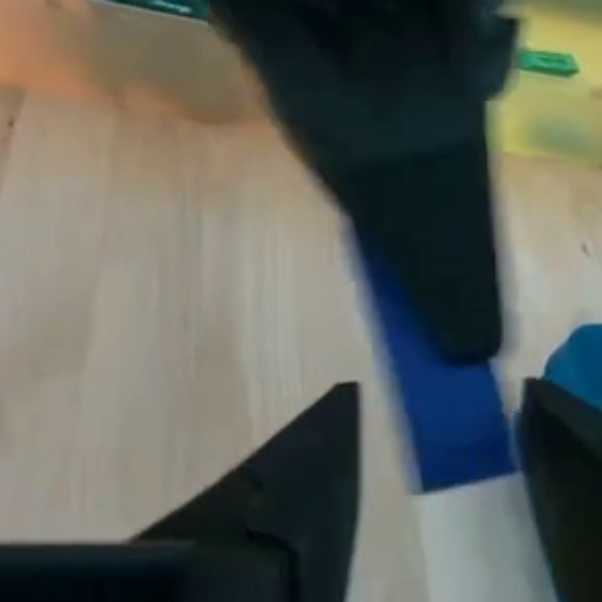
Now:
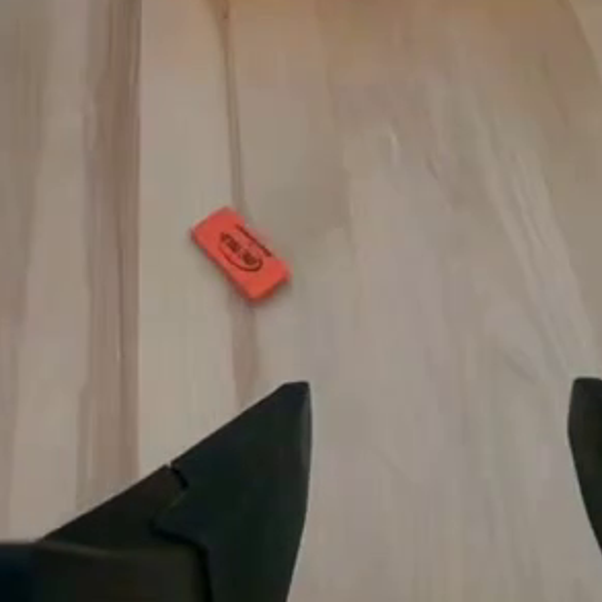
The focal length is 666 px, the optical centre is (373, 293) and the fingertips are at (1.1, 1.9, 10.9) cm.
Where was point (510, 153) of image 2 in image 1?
[272, 314]
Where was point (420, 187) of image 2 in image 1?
[167, 338]
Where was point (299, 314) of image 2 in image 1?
out of view
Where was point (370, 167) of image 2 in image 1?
[123, 309]
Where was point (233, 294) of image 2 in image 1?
out of view
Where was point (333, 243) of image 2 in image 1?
[55, 390]
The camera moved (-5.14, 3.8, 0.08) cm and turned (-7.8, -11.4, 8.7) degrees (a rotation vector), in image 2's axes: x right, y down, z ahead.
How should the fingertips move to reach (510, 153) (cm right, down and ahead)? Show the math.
In image 1: (272, 314)
Lens distortion: small
Without the rotation = (272, 314) rotated by (7.8, 11.4, -8.7) degrees = (402, 228)
Parallax in x = 402 - 510 = -108 px
Pixels from centre = 402 - 373 = 29 px
Depth = (focal length × move right - pixels from centre × move ahead) / parallax = (666 × (-5.14) - 29 × 0.08) / (-108) = (-3423.24 - 2.32) / (-108) = -3425.56 / (-108) = 31.7 cm
Right of the camera = (x - centre x) × depth / focal length = (510 - 373) × 31.7 / 666 = 6.5 cm
Down from the camera = (y - centre y) × depth / focal length = (153 - 293) × 31.7 / 666 = -6.7 cm
Offset = (right, down, depth) - fingertips = (6.5, -6.7, 31.7) - (1.1, 1.9, 10.9) = (5.4, -8.6, 20.8) cm
Between the fingers? no
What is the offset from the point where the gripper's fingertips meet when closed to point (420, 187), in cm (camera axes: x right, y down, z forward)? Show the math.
In image 1: (167, 338)
Lens distortion: small
Without the rotation = (167, 338) rotated by (7.8, 11.4, -8.7) degrees = (307, 267)
Parallax in x = 307 - 420 = -113 px
Pixels from centre = 307 - 373 = -66 px
Depth = (focal length × move right - pixels from centre × move ahead) / parallax = (666 × (-5.14) - (-66) × 0.08) / (-113) = (-3423.24 - (-5.28)) / (-113) = -3417.96 / (-113) = 30.2 cm
Right of the camera = (x - centre x) × depth / focal length = (420 - 373) × 30.2 / 666 = 2.1 cm
Down from the camera = (y - centre y) × depth / focal length = (187 - 293) × 30.2 / 666 = -4.8 cm
Offset = (right, down, depth) - fingertips = (2.1, -4.8, 30.2) - (1.1, 1.9, 10.9) = (1.0, -6.7, 19.3) cm
Between the fingers? no
